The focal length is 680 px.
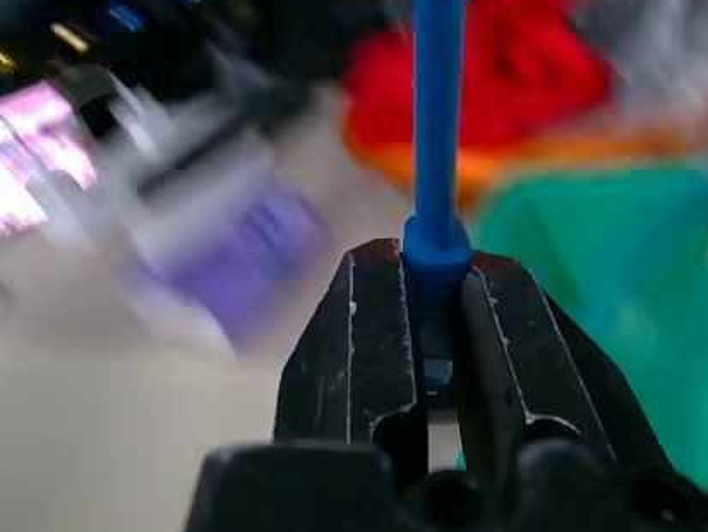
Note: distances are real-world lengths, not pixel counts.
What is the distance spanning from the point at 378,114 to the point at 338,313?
375mm

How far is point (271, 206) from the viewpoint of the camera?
46.6cm

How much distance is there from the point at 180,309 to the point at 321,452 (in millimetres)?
375

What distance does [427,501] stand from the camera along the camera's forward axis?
6.5 centimetres

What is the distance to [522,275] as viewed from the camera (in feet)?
0.284

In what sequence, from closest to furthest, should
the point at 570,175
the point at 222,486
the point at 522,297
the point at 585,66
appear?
the point at 222,486 < the point at 522,297 < the point at 570,175 < the point at 585,66

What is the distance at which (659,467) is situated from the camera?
6.6 centimetres

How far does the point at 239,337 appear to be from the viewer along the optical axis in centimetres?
41.3

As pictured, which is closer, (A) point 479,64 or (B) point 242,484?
(B) point 242,484

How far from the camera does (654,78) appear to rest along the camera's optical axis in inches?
13.81

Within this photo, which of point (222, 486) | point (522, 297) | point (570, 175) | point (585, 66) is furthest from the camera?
point (585, 66)

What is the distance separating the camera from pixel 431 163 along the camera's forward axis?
0.084 metres

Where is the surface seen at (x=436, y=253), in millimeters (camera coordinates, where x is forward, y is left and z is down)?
(89, -11, -2)

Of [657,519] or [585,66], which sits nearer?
[657,519]

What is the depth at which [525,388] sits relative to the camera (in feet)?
0.224

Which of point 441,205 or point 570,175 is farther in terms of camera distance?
point 570,175

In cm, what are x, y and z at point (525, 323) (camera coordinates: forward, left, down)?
(7.7, -2.0, 0.7)

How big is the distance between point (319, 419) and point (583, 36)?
0.399 metres

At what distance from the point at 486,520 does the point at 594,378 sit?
1.9cm

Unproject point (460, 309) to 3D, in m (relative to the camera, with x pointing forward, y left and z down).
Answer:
(0.090, -0.014, 0.006)

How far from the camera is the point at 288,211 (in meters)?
0.467

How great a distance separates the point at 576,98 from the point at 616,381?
0.342 m
